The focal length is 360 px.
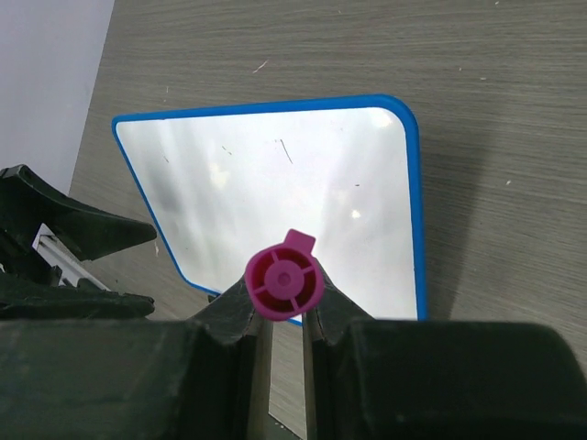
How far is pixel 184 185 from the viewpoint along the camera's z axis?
0.328 metres

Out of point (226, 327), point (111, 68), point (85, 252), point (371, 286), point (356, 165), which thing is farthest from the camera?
point (111, 68)

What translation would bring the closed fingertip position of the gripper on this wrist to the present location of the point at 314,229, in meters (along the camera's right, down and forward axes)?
(0.017, -0.011, 0.113)

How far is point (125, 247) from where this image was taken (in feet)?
1.115

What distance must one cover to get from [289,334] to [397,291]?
0.166m

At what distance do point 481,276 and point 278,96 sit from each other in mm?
286

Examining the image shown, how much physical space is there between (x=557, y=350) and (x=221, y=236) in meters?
0.321

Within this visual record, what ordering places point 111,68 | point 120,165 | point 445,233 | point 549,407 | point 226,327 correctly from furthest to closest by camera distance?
point 111,68, point 120,165, point 445,233, point 226,327, point 549,407

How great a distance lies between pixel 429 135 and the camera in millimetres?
316

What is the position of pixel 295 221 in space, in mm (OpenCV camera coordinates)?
(1, 1, 269)

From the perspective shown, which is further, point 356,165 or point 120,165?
point 120,165

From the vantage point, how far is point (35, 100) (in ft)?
2.168

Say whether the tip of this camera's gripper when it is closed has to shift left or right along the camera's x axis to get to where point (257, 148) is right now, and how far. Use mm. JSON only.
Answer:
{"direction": "left", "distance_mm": 24}

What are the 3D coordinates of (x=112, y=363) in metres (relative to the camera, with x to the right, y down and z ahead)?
(-0.016, 0.013, 0.032)

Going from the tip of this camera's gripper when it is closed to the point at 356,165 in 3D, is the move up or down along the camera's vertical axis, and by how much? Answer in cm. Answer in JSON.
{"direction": "up", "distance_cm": 5.0}

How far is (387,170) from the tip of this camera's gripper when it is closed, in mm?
89

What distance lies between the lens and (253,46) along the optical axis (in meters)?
0.450

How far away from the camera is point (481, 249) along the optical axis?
0.933 feet

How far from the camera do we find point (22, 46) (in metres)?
0.626

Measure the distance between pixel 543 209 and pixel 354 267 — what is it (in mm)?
147

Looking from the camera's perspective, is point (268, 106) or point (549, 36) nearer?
point (268, 106)

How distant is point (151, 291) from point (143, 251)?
63 mm

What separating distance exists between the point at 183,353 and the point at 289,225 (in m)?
0.242

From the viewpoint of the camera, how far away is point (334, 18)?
1.263ft

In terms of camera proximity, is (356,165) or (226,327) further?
(356,165)

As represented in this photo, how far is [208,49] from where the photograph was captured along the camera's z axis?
49.8 cm

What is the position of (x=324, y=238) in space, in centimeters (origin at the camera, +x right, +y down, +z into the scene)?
(2.1, 1.4, 26.2)
